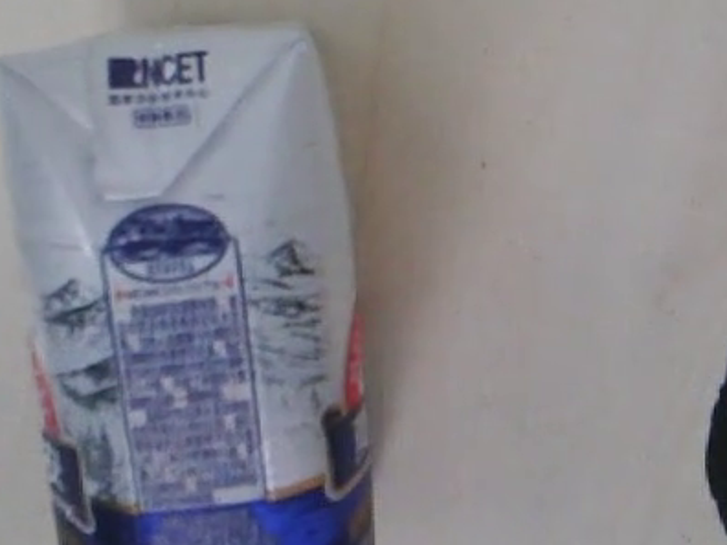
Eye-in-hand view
(1) Lateral offset, tool tip to the blue-and-white milk carton at (186, 386)? A rough figure will do. Answer in a sentence.
Solution: The left/right gap between the gripper fingers and the blue-and-white milk carton at (186, 386) measures 1 inch to the left.
